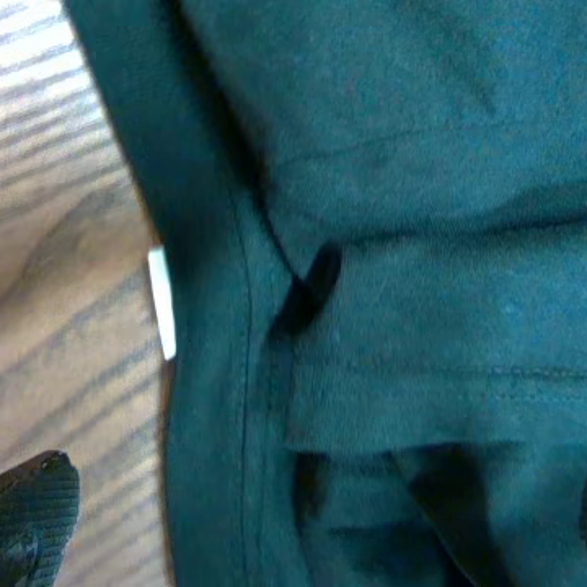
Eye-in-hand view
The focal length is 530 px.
Operator: Report the distance the grey-green cloth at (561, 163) lies ahead of the fingertips along the gripper's heading. Report lengths in meters.
Robot: Roughly 0.070 m
Operator: The grey-green cloth sits on which side of the fingers, left or right?
Robot: Right
Operator: Determine the vertical component, in the gripper camera image, of the grey-green cloth's offset from the gripper's pointing line. Report lengths in meters.
Robot: 0.042 m up
